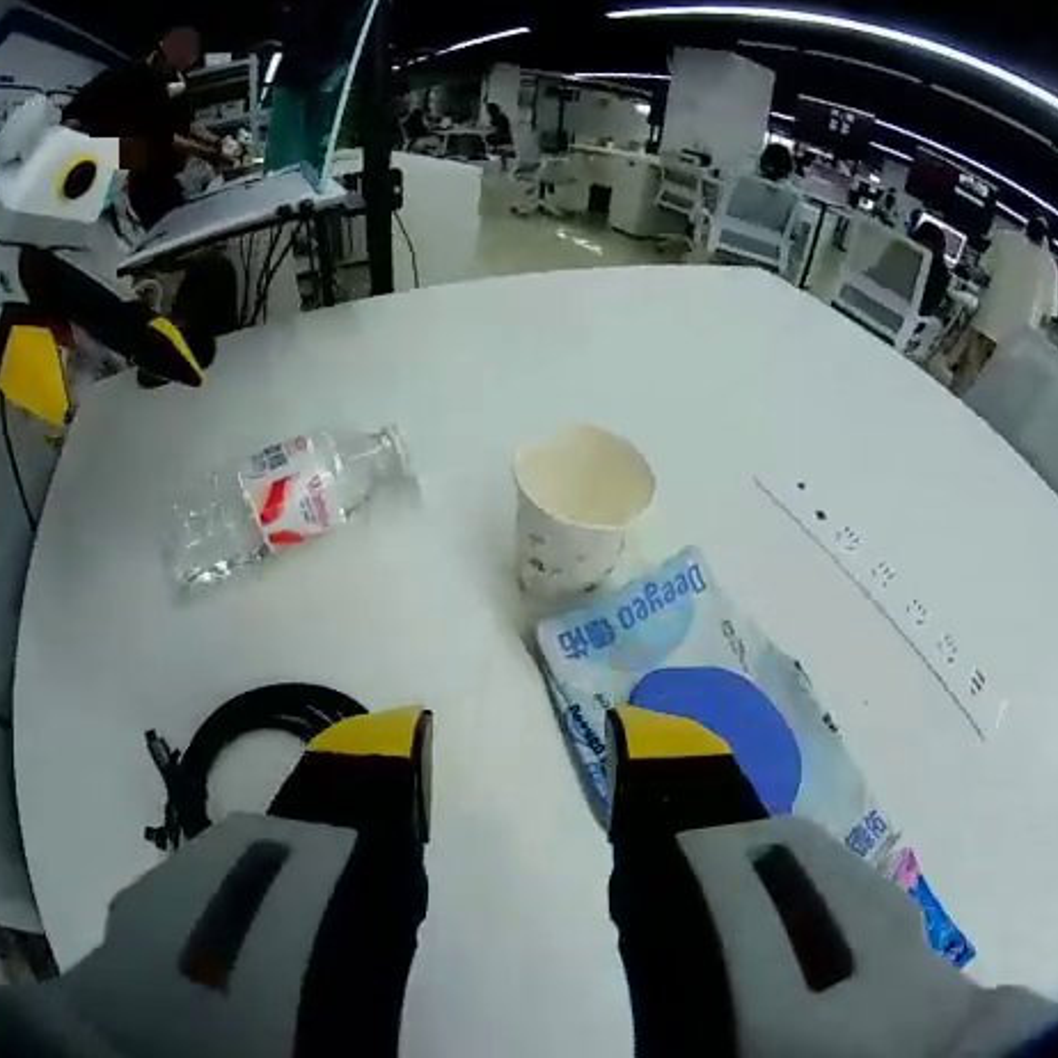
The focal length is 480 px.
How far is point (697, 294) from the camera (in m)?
0.657
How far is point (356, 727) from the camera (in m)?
0.094
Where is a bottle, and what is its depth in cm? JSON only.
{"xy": [287, 495], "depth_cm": 24.9}
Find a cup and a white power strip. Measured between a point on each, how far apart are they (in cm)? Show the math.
Cup: pixel (582, 479), depth ≈ 25.2 cm
White power strip: pixel (903, 601), depth ≈ 26.5 cm
Gap in the image plane ≈ 27.0 cm
Depth gap = 26.5 - 25.2 = 1.3 cm
Total distance = √(gap in the image plane² + depth gap²) = √(27.0² + 1.3²) = 27.0 cm
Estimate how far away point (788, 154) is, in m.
1.908
